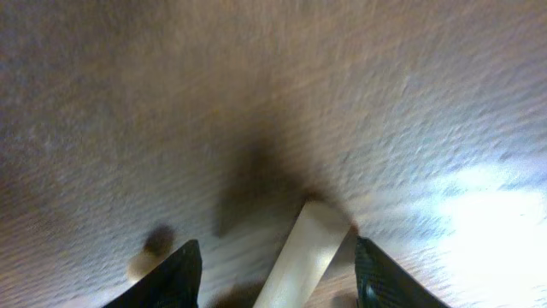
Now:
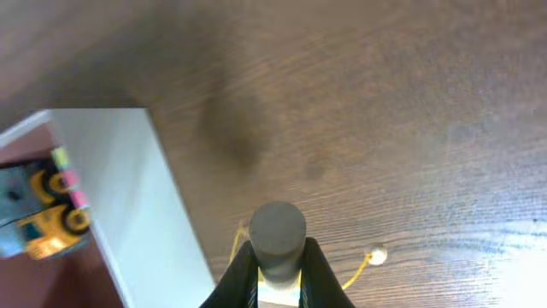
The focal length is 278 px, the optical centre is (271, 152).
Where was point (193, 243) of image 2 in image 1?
out of view
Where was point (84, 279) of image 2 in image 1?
out of view
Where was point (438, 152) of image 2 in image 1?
[298, 39]
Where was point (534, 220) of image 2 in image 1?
[502, 155]
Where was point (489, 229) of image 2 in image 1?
[423, 192]
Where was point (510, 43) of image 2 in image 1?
out of view
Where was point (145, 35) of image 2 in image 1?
out of view
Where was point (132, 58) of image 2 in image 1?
out of view
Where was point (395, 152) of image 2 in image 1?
[210, 57]
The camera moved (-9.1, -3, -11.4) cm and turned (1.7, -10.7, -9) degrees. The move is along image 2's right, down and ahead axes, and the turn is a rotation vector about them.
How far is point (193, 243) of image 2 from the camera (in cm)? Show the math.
Same point in image 1: out of view, so can't triangulate
Depth by eye: about 26.5 cm
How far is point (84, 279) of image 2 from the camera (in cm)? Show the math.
Same point in image 1: out of view, so can't triangulate
Depth by eye: about 33.5 cm
